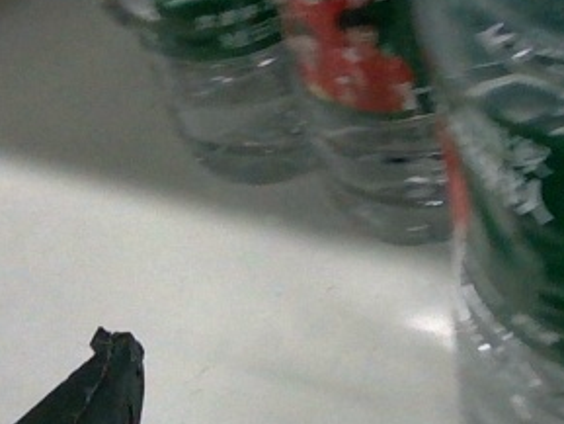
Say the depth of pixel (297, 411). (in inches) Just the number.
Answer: 8.7
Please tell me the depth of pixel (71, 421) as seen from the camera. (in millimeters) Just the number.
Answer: 86
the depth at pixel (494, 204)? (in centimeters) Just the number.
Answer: 10.1
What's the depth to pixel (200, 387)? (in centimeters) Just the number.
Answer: 23.2
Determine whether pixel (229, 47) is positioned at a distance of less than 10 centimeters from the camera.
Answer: Nope.
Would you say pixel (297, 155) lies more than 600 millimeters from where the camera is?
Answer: Nope.
